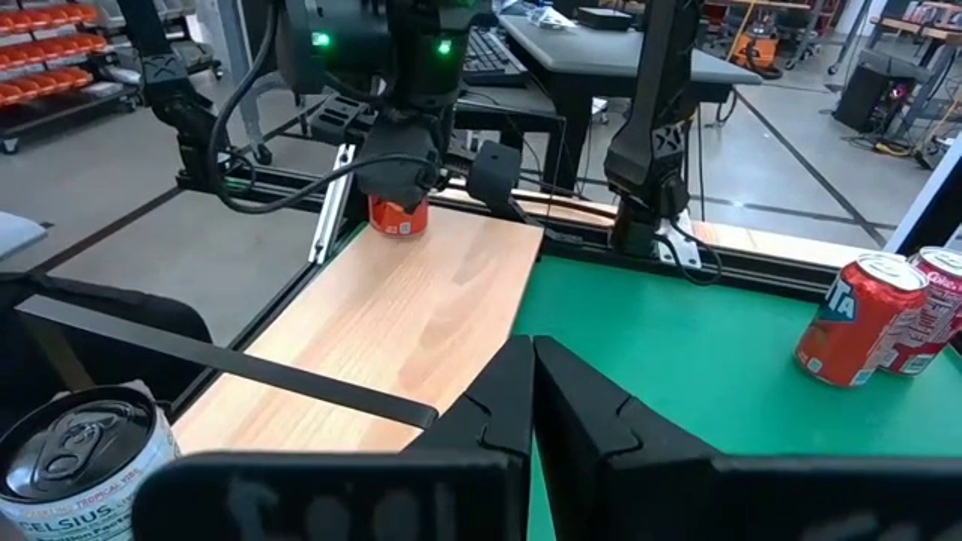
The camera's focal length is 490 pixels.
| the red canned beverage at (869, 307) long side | 13 centimetres. |
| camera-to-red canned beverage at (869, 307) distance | 42 centimetres. |
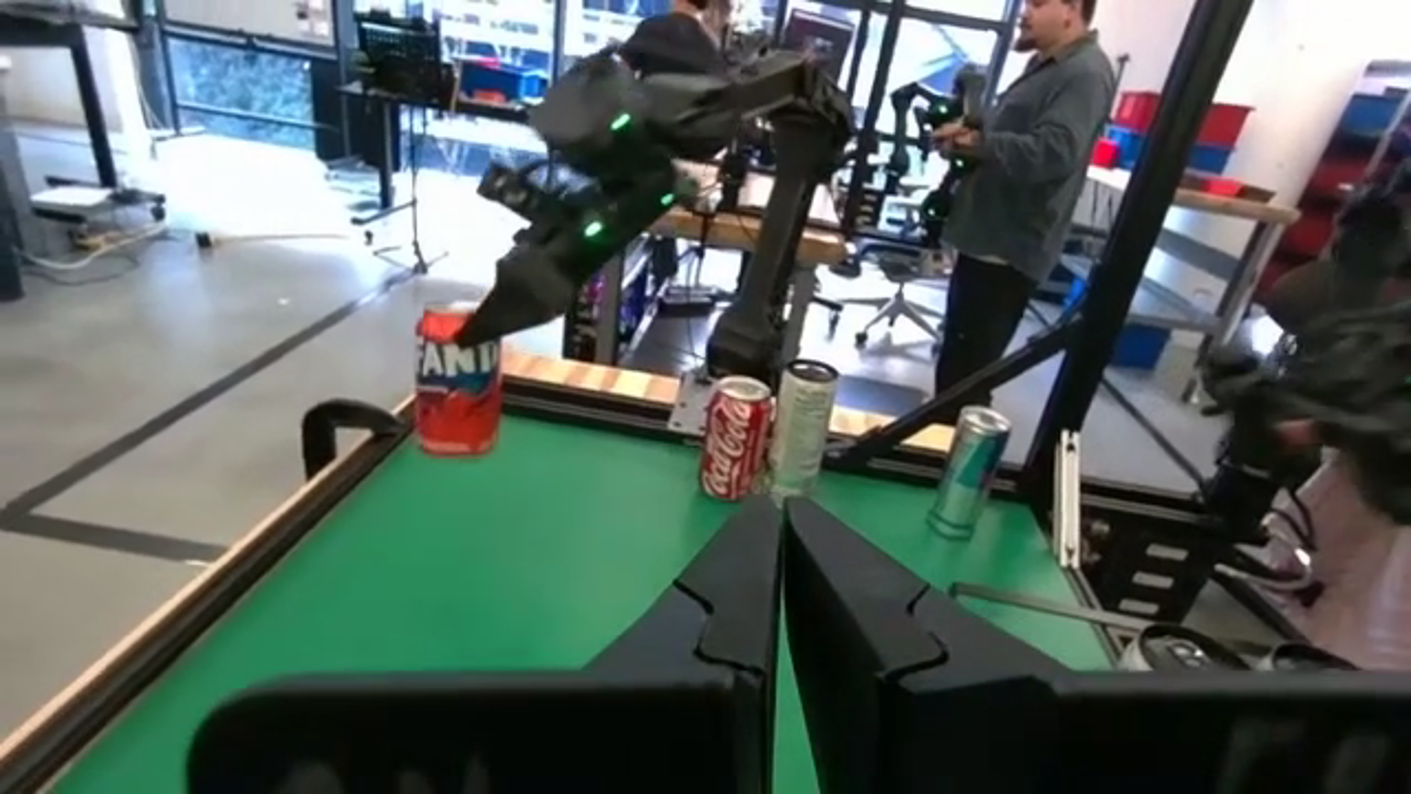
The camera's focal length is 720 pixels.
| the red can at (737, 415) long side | 13 centimetres. |
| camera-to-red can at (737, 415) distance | 73 centimetres. |
